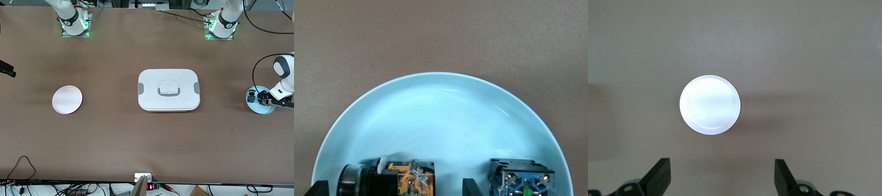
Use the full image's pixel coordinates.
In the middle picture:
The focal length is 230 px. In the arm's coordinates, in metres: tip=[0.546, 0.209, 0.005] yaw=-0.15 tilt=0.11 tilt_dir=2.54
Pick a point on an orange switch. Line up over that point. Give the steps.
Orange switch: pixel (388, 189)
Going straight down, the gripper lands at: (397, 184)
Error right in the picture: about -0.003 m
Error up in the picture: about 0.004 m
Picture right, in the arm's axes = (cos(yaw), sin(yaw)) = (cos(-0.15), sin(-0.15)) = (0.989, -0.149)
Picture up, in the arm's axes = (-sin(yaw), cos(yaw)) = (0.149, 0.989)
Move = error right * picture right + error up * picture up = -0.003 * (0.989, -0.149) + 0.004 * (0.149, 0.989) = (-0.002, 0.004) m
New position = tip + move = (0.546, 0.209) + (-0.002, 0.004) = (0.544, 0.213) m
Length of the move = sqrt((-0.002)^2 + 0.004^2) = 0.004 m
Lined up already (within 0.02 m)? 0.004 < 0.02, so yes
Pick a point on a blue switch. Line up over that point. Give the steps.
Blue switch: pixel (522, 183)
Going straight down, the gripper lands at: (397, 184)
Error right in the picture: about 0.084 m
Error up in the picture: about 0.008 m
Picture right, in the arm's axes = (cos(yaw), sin(yaw)) = (cos(-0.15), sin(-0.15)) = (0.989, -0.149)
Picture up, in the arm's axes = (-sin(yaw), cos(yaw)) = (0.149, 0.989)
Move = error right * picture right + error up * picture up = 0.084 * (0.989, -0.149) + 0.008 * (0.149, 0.989) = (0.084, -0.005) m
New position = tip + move = (0.546, 0.209) + (0.084, -0.005) = (0.630, 0.204) m
Length of the move = sqrt(0.084^2 + (-0.005)^2) = 0.084 m
Lined up already (within 0.02 m)? 0.084 >= 0.02, so no
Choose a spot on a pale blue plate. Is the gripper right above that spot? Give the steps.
Pale blue plate: pixel (444, 113)
Going straight down, the gripper lands at: (397, 184)
Error right in the picture: about 0.036 m
Error up in the picture: about 0.051 m
Picture right, in the arm's axes = (cos(yaw), sin(yaw)) = (cos(-0.15), sin(-0.15)) = (0.989, -0.149)
Picture up, in the arm's axes = (-sin(yaw), cos(yaw)) = (0.149, 0.989)
Move = error right * picture right + error up * picture up = 0.036 * (0.989, -0.149) + 0.051 * (0.149, 0.989) = (0.043, 0.045) m
New position = tip + move = (0.546, 0.209) + (0.043, 0.045) = (0.589, 0.254) m
Length of the move = sqrt(0.043^2 + 0.045^2) = 0.062 m
Lined up (within 0.02 m)? 0.062 >= 0.02, so no
